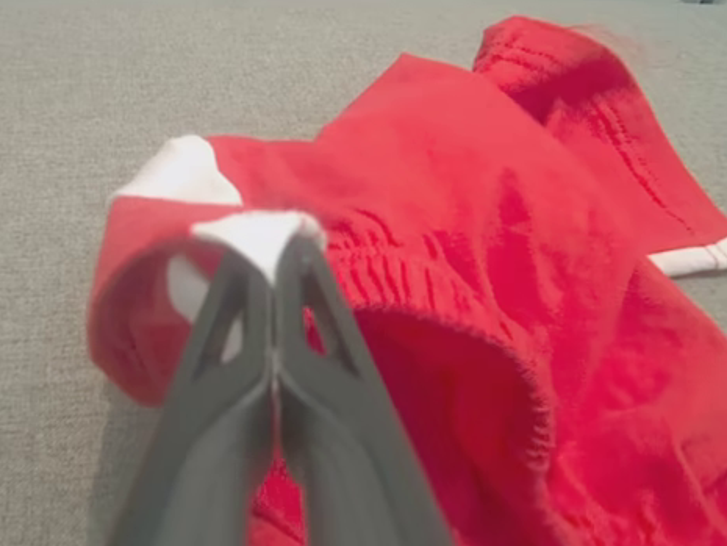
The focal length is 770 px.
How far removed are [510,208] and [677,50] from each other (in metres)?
0.28

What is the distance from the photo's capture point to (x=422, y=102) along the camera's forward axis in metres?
0.22

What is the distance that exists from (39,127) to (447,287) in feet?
0.66

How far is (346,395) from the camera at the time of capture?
0.08 m

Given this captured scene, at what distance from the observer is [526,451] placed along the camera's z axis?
6.33 inches

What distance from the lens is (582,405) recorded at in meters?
0.20

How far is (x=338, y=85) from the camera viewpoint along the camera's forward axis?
334 millimetres

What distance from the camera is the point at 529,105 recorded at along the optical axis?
290 millimetres

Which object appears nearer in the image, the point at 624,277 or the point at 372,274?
the point at 372,274

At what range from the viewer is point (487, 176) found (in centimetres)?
20.2

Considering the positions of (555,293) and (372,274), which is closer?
(372,274)

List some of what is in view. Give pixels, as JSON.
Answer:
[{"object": "shorts", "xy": [538, 310]}]

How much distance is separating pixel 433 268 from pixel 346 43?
25.1 cm

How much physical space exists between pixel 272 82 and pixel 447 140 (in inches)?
5.73

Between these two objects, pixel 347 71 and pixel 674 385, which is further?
pixel 347 71

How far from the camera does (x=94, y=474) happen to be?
192 mm

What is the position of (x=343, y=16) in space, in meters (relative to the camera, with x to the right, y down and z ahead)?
(-0.010, -0.135, 0.396)

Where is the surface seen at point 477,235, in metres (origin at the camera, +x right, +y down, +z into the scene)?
(0.027, -0.009, 0.188)
